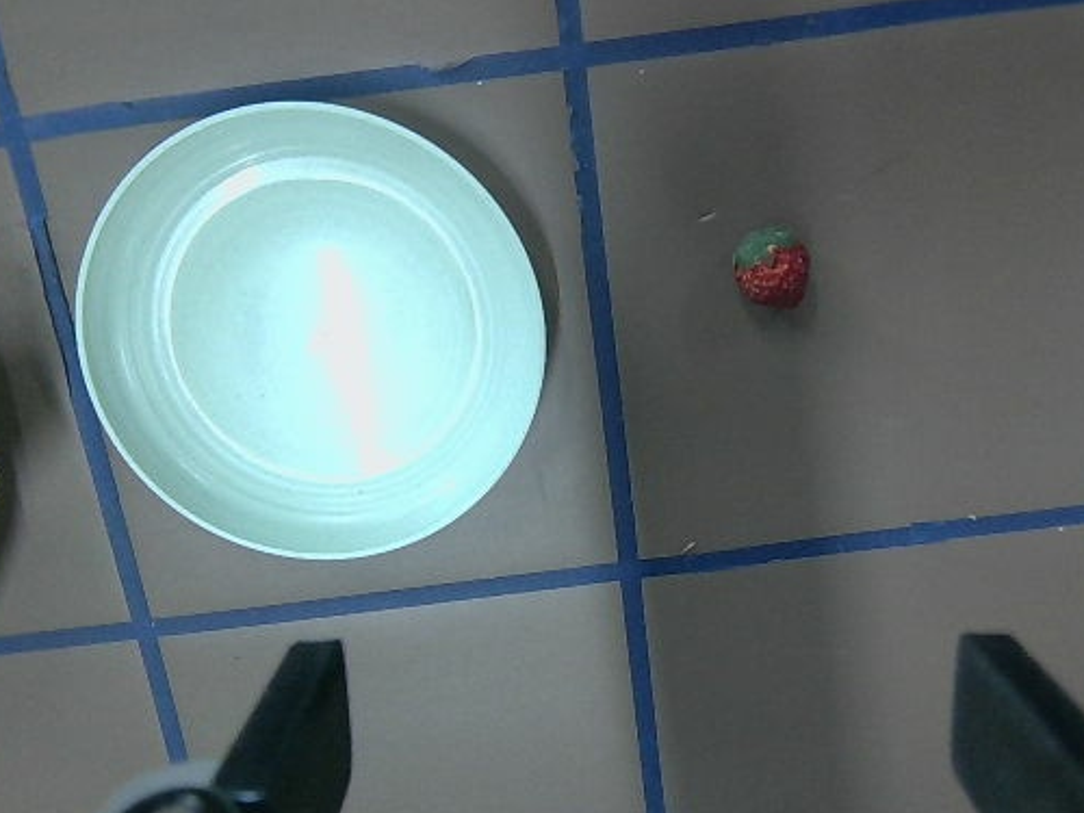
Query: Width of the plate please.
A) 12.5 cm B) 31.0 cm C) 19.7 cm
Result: C
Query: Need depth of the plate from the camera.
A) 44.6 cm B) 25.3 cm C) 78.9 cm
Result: A
